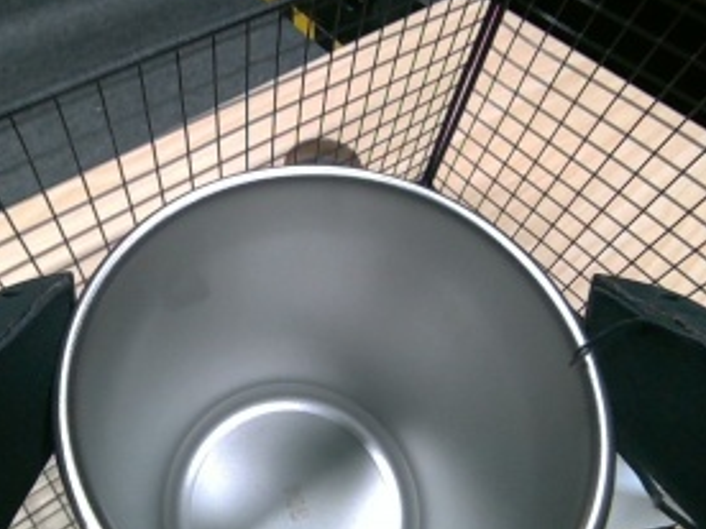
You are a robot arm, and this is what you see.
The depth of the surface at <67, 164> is 1127 millimetres.
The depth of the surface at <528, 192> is 367 millimetres.
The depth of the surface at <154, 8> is 1472 millimetres.
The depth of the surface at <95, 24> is 1400 millimetres.
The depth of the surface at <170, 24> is 1446 millimetres.
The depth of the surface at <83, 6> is 1437 millimetres.
